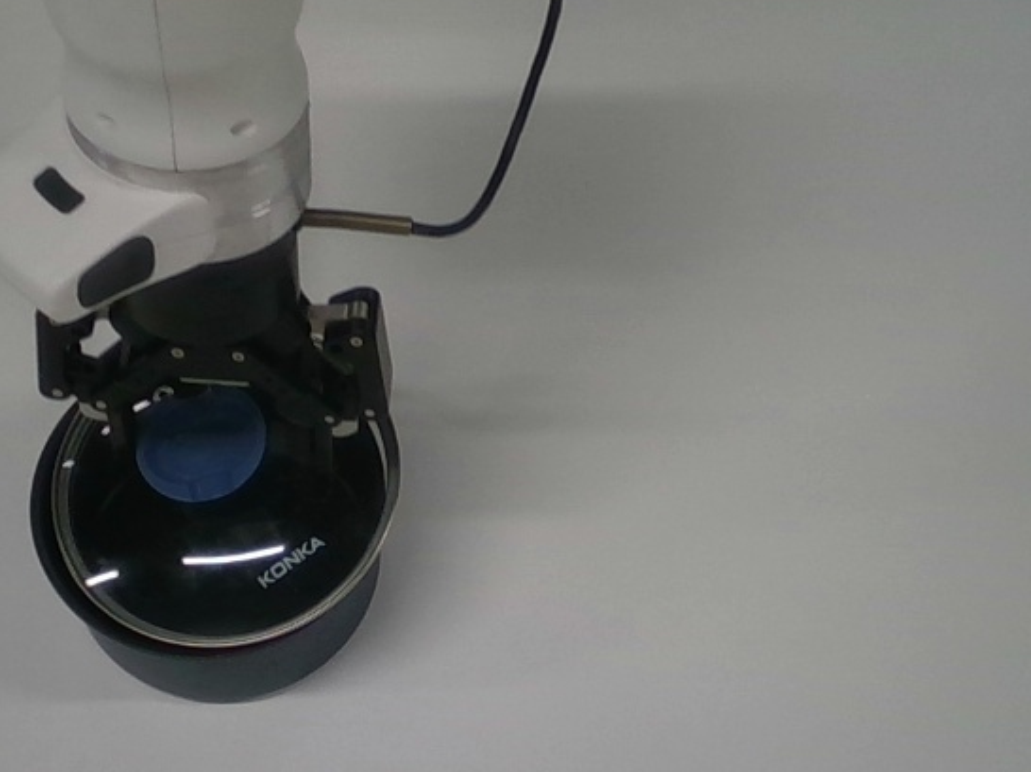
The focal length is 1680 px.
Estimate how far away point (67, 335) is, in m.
0.700
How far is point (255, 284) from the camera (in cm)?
64.9
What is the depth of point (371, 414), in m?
0.735
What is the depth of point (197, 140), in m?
0.572
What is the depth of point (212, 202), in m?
0.595
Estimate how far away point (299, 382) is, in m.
0.722
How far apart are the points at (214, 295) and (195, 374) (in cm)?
8.5
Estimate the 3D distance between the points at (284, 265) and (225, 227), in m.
0.055
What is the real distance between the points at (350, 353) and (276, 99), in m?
0.146
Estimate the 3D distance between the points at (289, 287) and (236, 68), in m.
0.133
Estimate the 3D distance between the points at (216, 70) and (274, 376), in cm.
18.4
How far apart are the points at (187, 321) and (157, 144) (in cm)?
9.7
